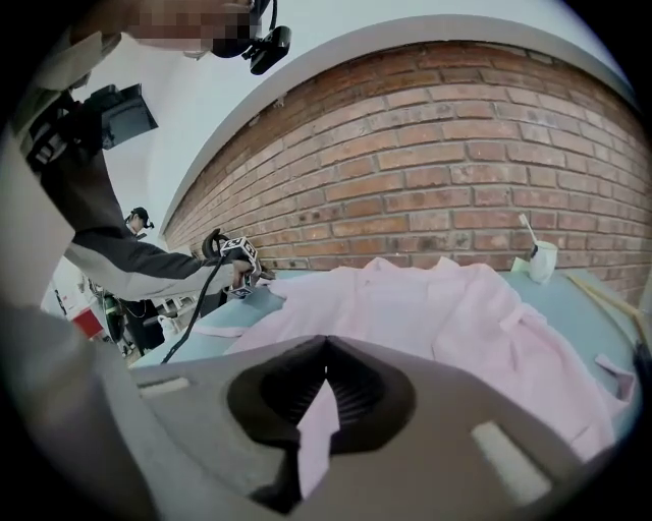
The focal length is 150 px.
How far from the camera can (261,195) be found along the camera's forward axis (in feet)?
1.997

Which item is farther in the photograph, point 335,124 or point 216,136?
point 216,136

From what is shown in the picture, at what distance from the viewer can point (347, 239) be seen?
0.497 meters

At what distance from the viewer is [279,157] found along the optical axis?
503 mm

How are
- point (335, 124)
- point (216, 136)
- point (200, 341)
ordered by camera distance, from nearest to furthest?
point (200, 341) < point (335, 124) < point (216, 136)

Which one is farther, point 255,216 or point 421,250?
point 255,216

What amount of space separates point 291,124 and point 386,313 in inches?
25.72

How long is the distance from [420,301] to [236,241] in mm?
483

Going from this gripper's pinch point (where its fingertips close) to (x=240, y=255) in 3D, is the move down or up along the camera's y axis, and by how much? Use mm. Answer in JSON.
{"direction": "up", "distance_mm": 66}

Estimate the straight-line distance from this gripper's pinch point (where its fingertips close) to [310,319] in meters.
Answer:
0.202

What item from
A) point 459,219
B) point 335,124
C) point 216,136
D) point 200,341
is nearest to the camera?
point 200,341

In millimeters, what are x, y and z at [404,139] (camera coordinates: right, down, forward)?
(204, -319, 319)

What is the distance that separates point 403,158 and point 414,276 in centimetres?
31.6

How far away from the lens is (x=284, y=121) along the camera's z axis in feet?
1.443

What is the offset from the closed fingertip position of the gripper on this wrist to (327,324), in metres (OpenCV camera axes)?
(0.007, 0.066, 0.169)

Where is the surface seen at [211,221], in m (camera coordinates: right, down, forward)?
(-0.805, -0.273, 0.900)

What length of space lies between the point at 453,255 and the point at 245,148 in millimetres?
909

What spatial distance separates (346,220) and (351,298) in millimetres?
255

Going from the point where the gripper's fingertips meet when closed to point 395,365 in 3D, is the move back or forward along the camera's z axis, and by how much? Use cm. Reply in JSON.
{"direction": "back", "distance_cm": 4.4}

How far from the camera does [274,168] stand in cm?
53.0

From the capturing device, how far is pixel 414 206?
1.220 feet

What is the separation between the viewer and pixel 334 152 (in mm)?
415

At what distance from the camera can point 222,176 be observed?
0.696m

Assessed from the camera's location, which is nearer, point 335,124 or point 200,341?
point 200,341

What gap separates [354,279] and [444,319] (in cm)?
25.2

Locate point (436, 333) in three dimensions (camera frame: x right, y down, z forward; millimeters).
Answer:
(170, 114, 198)

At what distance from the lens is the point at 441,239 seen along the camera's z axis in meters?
0.364
